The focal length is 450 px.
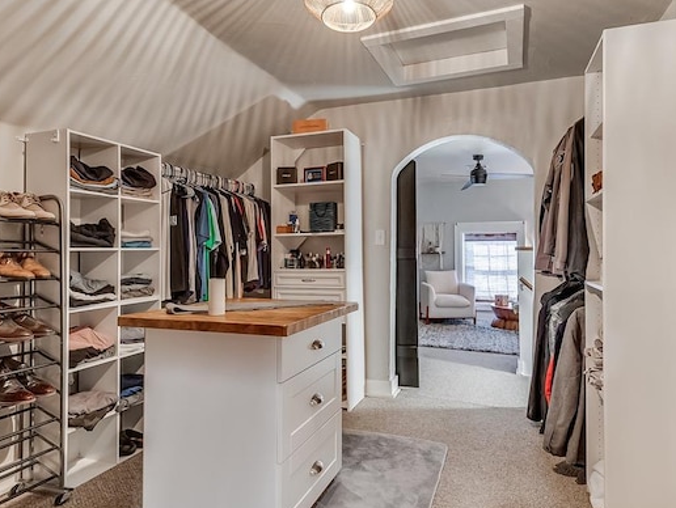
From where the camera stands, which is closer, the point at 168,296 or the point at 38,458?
the point at 38,458

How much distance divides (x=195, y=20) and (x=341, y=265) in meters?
1.89

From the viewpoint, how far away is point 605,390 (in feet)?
5.57

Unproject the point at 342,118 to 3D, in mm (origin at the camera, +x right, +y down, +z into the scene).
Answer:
(43, -1160, 3830)

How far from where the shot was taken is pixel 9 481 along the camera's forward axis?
2309 millimetres

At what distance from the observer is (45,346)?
2.34m

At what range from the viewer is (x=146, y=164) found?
2.86m

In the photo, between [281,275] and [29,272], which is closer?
[29,272]

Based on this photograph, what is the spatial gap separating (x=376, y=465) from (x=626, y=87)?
2.09m

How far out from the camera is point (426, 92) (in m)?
3.46

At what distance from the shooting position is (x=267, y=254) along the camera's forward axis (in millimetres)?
3789

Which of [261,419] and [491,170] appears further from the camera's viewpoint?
[491,170]

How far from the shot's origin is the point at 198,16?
7.52ft

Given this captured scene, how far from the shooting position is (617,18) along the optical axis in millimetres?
2287

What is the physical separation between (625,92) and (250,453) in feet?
6.25

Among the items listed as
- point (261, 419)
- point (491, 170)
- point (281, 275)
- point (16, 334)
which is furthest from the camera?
point (491, 170)

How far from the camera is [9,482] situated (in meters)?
2.31

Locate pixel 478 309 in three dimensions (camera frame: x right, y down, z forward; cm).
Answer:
(251, 98, 794)

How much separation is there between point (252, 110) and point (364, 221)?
1.23 metres

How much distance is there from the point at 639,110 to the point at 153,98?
2480mm

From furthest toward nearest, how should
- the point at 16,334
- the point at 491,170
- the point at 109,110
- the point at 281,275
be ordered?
the point at 491,170, the point at 281,275, the point at 109,110, the point at 16,334

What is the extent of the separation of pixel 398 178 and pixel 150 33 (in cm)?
223

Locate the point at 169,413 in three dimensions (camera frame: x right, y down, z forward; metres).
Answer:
(-0.62, 0.59, 1.73)
